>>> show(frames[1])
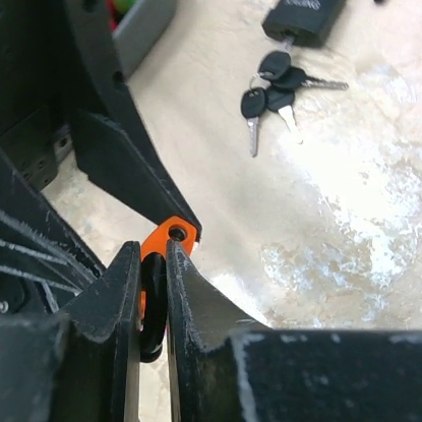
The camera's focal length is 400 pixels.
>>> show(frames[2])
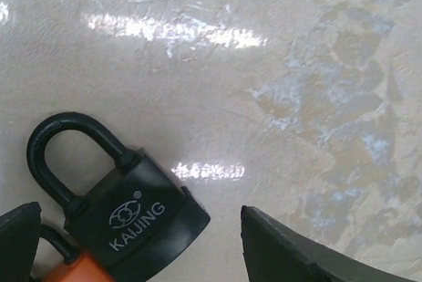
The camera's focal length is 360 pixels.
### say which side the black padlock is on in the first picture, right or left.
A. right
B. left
A

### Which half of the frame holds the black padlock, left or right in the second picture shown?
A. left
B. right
A

